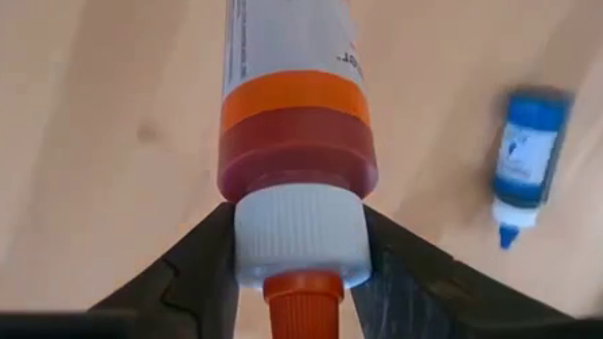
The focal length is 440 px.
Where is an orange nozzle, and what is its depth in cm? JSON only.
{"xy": [303, 293], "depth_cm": 8.0}
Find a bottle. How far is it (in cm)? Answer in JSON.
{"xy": [540, 105], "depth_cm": 27.2}
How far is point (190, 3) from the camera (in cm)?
22.6
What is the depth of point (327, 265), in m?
0.081
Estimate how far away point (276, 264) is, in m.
0.080
